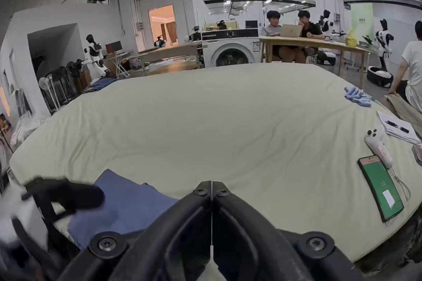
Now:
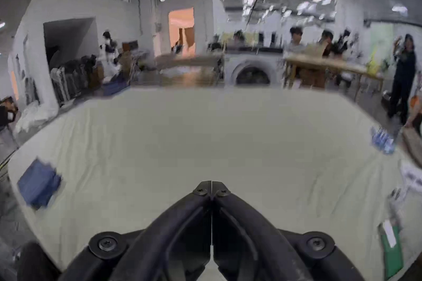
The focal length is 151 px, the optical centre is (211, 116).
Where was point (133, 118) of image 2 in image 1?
[120, 101]
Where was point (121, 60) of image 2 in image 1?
[106, 62]
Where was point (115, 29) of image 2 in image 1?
[97, 32]
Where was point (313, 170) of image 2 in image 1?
[279, 117]
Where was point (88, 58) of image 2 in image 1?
[74, 63]
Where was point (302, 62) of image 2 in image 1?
[277, 40]
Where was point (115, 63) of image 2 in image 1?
[100, 65]
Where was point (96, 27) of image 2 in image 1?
[79, 33]
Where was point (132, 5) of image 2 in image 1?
[112, 8]
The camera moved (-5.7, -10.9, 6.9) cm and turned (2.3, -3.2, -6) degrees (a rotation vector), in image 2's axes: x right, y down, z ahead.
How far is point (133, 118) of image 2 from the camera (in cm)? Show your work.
Match in image 1: (120, 101)
Lens distortion: too large to triangulate
Depth by eye ≈ 65.4 cm
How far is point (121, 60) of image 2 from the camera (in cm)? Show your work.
Match in image 1: (106, 62)
Lens distortion: too large to triangulate
Depth by eye ≈ 394.7 cm
